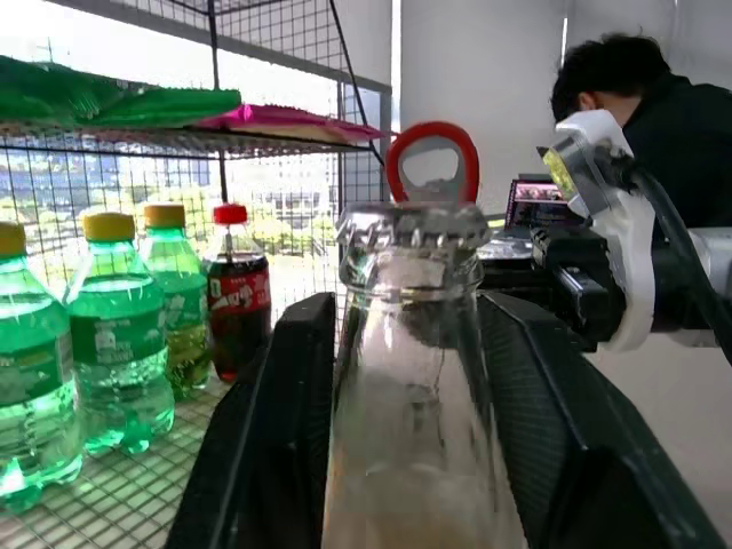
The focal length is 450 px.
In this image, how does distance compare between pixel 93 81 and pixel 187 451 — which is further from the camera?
pixel 187 451

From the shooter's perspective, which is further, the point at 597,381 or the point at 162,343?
the point at 162,343

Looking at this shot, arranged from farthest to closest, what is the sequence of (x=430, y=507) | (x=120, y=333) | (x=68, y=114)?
(x=120, y=333) → (x=68, y=114) → (x=430, y=507)

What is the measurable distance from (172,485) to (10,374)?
110 millimetres

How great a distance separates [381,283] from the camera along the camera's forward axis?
0.305 ft

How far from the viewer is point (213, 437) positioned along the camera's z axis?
0.215 ft

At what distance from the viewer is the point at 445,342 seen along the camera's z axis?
9.2cm

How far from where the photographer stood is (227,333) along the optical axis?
39.7cm

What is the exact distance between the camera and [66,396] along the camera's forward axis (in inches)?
10.29

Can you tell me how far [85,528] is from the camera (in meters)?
0.240

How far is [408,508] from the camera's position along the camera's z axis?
0.298 ft

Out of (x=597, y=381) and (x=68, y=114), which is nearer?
(x=597, y=381)

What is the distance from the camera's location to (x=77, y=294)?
0.911 feet

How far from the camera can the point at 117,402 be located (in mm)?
290

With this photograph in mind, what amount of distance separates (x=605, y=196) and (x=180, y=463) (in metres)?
0.295

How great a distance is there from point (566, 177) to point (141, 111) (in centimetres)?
18.4

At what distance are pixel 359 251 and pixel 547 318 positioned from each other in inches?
1.54

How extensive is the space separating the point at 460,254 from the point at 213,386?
36.3cm

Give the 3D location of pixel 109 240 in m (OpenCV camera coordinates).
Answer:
(-0.165, -0.023, 0.286)

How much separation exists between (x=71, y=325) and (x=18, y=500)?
0.324 feet

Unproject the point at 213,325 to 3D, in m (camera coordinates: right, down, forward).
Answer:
(-0.135, 0.043, 0.394)

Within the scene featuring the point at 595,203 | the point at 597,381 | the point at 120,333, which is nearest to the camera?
the point at 597,381

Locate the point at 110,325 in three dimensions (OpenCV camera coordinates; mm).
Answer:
(-159, 30, 277)
